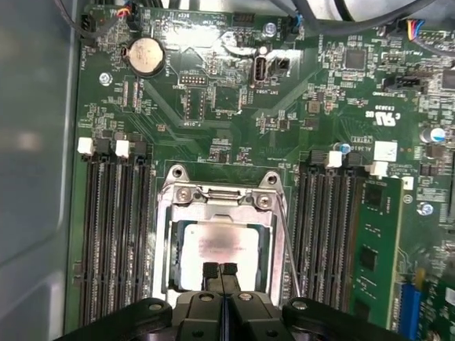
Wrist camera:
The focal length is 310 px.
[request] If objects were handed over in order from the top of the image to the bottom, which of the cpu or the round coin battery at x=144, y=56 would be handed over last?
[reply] the cpu
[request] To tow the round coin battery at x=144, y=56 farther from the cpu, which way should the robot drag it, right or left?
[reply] left
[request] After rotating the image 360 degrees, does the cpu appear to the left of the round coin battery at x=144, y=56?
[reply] no
